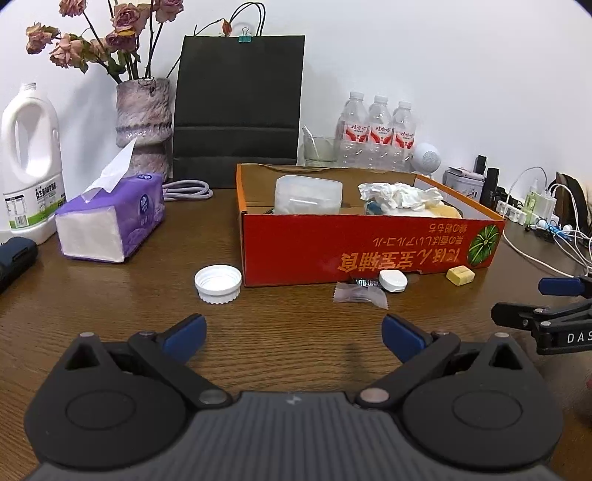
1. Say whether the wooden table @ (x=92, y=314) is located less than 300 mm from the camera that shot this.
yes
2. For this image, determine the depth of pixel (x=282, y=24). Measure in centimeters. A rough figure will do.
It's roughly 50 cm from the lens.
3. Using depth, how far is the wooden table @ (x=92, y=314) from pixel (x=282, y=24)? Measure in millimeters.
Best guess: 678 mm.
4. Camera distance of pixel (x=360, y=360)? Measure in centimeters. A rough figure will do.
Roughly 18 cm.
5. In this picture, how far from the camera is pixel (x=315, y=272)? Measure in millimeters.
It's 258 mm away.
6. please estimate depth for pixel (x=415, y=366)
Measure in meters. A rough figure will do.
Depth: 0.07 m.
